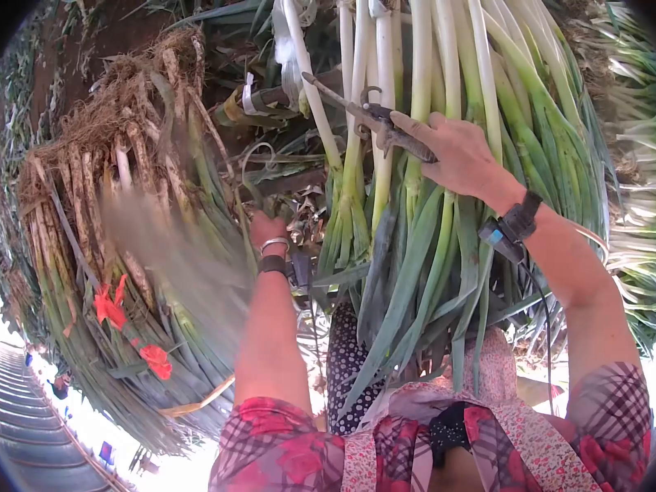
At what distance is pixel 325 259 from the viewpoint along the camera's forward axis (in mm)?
528

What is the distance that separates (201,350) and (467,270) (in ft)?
1.77

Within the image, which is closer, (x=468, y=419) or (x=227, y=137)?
(x=468, y=419)

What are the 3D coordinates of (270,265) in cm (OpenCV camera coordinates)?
(-9.5, 3.2, 41.2)

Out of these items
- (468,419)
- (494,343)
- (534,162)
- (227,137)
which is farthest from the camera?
(227,137)

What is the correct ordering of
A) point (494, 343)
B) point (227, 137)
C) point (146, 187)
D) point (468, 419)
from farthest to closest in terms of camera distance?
point (227, 137)
point (494, 343)
point (146, 187)
point (468, 419)

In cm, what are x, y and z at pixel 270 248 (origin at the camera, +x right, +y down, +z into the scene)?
(-10.5, 0.3, 45.0)

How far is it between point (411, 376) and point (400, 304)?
0.28 m

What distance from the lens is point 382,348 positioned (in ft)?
1.36

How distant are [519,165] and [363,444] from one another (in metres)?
0.41

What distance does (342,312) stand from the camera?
70.3cm

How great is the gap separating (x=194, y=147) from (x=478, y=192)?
0.47 metres

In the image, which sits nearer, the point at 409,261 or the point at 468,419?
the point at 468,419

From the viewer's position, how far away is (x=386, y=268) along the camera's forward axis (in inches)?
18.51

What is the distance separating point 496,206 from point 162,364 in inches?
21.45

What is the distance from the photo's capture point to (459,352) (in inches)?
14.92

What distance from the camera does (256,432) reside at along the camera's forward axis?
0.539ft

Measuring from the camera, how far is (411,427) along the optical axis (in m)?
0.24

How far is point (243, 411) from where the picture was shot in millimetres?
190

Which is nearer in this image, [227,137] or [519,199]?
[519,199]

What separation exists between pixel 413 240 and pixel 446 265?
0.07m

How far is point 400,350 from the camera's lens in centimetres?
41.5

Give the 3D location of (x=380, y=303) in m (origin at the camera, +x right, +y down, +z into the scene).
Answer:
(0.111, 0.120, 0.517)
